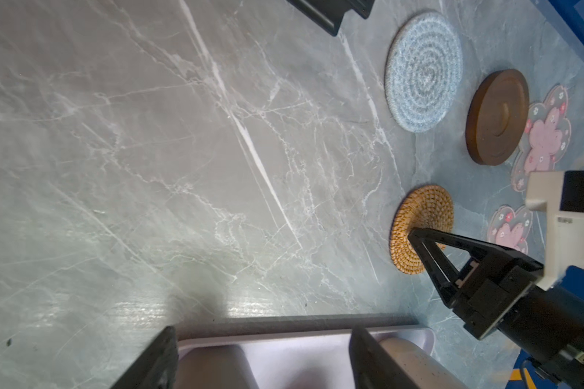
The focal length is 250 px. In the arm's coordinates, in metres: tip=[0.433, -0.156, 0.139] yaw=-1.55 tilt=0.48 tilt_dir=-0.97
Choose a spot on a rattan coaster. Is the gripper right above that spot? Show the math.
Rattan coaster: at (426, 210)
Where the gripper would land: (206, 235)
Gap right in the image ≈ 0.257 m
Gap up in the image ≈ -0.005 m, after correcting for the viewing angle (in raw pixels, the point is above the landing spot)
Image right, in the arm's axes = (cos(yaw), sin(yaw)) = (cos(-1.55), sin(-1.55)) = (0.021, -1.000)
Image up, in the arm's axes = (-sin(yaw), cos(yaw)) = (1.000, 0.021)
Move = gap right × image right + gap up × image up = 0.257 × (0.021, -1.000) + (-0.005) × (1.000, 0.021) = (0.000, -0.257) m
New position = tip + move = (0.433, -0.156) + (0.000, -0.257) = (0.433, -0.413) m
Length of the move = √(0.000² + (-0.257)²) = 0.257 m
Lined up (within 0.02 m)? 0.257 ≥ 0.02, so no
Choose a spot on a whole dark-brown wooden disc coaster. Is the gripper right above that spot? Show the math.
Whole dark-brown wooden disc coaster: at (497, 117)
Where the gripper would land: (206, 235)
Gap right in the image ≈ 0.365 m
Gap up in the image ≈ 0.097 m
Image right, in the arm's axes = (cos(yaw), sin(yaw)) = (cos(-1.55), sin(-1.55)) = (0.021, -1.000)
Image up, in the arm's axes = (-sin(yaw), cos(yaw)) = (1.000, 0.021)
Move = gap right × image right + gap up × image up = 0.365 × (0.021, -1.000) + 0.097 × (1.000, 0.021) = (0.105, -0.363) m
New position = tip + move = (0.433, -0.156) + (0.105, -0.363) = (0.538, -0.519) m
Length of the move = √(0.105² + (-0.363)²) = 0.378 m
Lined up (within 0.02 m)? 0.378 ≥ 0.02, so no
